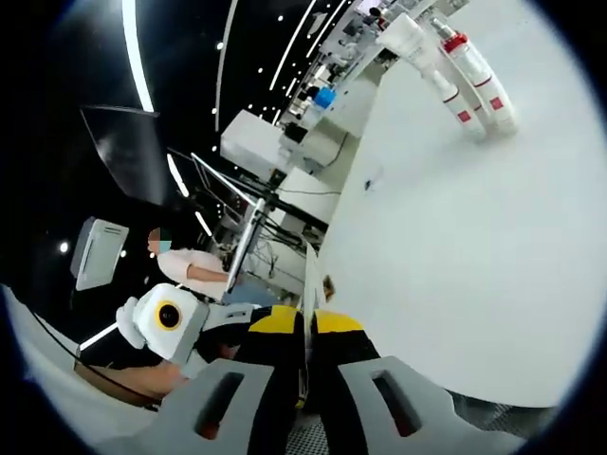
As for the seated person at (190, 267) and pixel (233, 315), the farther away is the seated person at (190, 267).
Of the white table at (455, 246) and pixel (325, 88), the lower depth value goes to the white table at (455, 246).
From the camera's viewpoint, the closer of pixel (395, 134) and pixel (174, 287) is pixel (174, 287).
The actual distance between the seated person at (190, 267) and pixel (336, 276) is close to 124.7 cm.
Looking through the camera, pixel (336, 276) is about 37.7 cm away.
